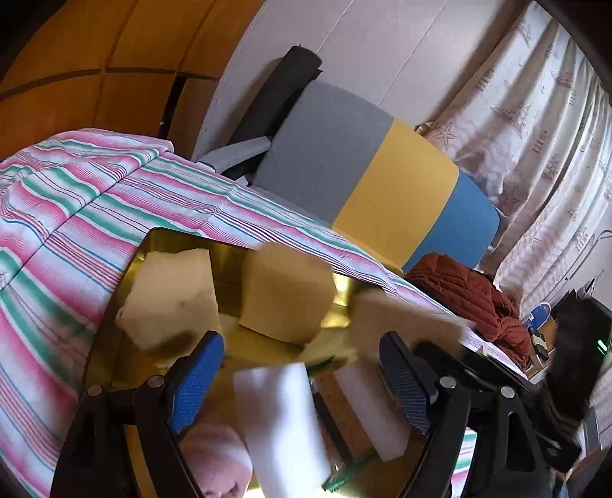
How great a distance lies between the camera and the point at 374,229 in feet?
3.004

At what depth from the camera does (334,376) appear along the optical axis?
0.606 ft

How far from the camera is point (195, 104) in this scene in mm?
853

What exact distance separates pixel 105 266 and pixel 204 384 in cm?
19.0

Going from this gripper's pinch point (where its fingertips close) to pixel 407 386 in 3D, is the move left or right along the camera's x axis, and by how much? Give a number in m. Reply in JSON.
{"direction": "right", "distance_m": 0.043}

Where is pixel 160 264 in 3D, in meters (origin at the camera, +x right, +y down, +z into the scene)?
(-0.095, -0.002, 0.140)

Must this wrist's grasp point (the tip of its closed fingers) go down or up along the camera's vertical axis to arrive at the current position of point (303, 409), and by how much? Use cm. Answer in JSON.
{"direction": "down", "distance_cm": 5.7}

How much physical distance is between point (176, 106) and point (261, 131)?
1.351 ft

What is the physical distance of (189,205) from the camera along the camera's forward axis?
12.08 inches

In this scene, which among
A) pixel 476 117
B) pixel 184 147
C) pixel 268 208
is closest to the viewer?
pixel 268 208

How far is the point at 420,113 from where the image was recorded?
0.857 metres

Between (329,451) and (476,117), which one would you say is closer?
(329,451)

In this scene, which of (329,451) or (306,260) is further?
(306,260)

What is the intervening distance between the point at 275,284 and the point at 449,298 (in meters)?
0.514

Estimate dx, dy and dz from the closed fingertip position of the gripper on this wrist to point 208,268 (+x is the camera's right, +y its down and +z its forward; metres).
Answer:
(-0.065, -0.034, 0.027)

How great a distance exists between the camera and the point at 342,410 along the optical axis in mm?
164

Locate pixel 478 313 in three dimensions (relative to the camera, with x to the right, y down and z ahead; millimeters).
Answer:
(451, 117, 464)

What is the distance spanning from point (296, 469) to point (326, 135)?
0.941 metres

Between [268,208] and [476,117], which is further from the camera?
[476,117]

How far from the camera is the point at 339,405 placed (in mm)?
167

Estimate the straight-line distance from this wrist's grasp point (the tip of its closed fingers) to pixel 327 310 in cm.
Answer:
6.9

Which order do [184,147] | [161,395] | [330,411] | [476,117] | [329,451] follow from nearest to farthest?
[161,395] < [329,451] < [330,411] < [476,117] < [184,147]

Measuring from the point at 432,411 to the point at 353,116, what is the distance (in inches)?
37.95

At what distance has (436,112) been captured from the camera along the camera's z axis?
0.832 m

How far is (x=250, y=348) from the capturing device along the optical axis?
195 millimetres

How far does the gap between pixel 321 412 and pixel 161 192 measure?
352 mm

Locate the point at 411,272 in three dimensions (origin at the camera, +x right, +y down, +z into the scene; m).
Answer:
(0.322, 0.014, 0.631)
